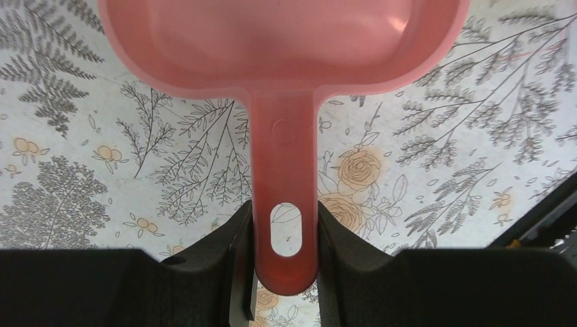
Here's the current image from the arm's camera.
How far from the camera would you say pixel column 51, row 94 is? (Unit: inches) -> roughly 7in
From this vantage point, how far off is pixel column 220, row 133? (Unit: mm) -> roughly 185mm
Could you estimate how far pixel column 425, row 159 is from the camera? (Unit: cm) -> roughly 18cm
